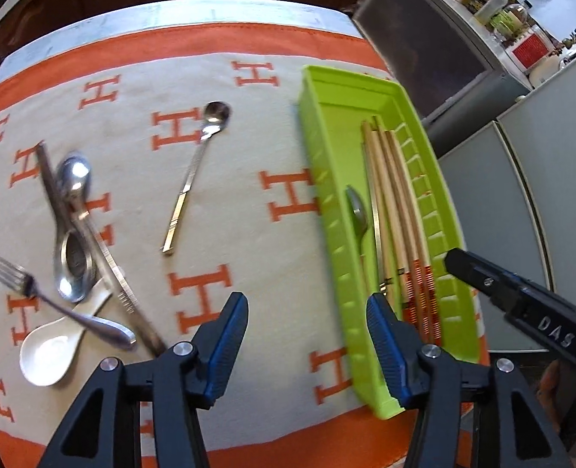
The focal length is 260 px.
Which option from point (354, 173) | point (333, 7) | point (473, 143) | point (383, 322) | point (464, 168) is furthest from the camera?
point (333, 7)

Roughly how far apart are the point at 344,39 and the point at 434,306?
1.241 ft

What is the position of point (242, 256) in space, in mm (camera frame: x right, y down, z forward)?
(-34, 17, 194)

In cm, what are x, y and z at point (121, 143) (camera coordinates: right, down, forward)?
(-14.9, -7.9, 19.0)

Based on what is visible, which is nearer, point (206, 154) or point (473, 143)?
point (206, 154)

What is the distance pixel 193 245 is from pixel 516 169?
0.619m

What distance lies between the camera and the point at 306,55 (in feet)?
0.907

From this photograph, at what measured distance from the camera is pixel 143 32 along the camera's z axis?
229 millimetres

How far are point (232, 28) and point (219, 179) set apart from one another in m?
0.230

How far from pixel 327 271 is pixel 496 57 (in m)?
0.586

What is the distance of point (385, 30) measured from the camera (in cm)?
62.6

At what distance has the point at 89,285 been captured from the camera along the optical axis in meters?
0.153

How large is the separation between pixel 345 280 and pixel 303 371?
0.077 m

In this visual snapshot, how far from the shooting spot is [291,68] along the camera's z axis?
0.262 m

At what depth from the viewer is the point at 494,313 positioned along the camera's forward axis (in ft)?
1.617

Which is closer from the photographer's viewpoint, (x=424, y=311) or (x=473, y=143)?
(x=424, y=311)

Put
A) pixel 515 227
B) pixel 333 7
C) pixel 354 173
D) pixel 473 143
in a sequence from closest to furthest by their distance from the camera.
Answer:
1. pixel 354 173
2. pixel 515 227
3. pixel 473 143
4. pixel 333 7

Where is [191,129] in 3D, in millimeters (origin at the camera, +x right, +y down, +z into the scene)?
(-87, -92, 210)

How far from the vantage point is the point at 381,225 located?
22.6 centimetres

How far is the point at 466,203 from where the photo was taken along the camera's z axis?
54.9cm

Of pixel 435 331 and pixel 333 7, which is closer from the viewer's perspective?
pixel 435 331

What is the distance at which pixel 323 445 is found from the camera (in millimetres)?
164

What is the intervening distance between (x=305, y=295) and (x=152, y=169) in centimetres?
16.0
